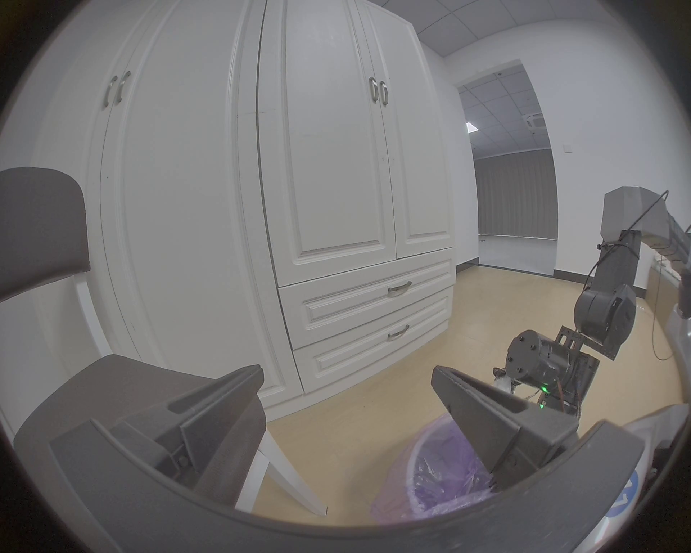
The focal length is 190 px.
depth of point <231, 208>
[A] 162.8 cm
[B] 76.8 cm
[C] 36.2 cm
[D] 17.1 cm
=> C
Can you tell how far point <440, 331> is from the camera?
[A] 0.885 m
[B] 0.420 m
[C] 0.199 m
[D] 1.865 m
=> A
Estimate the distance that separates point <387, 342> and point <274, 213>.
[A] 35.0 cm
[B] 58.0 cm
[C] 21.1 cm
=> B
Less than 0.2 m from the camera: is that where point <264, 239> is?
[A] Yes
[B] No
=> B
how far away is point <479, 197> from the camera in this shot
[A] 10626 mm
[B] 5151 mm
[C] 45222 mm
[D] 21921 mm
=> B
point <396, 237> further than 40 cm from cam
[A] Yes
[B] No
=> A
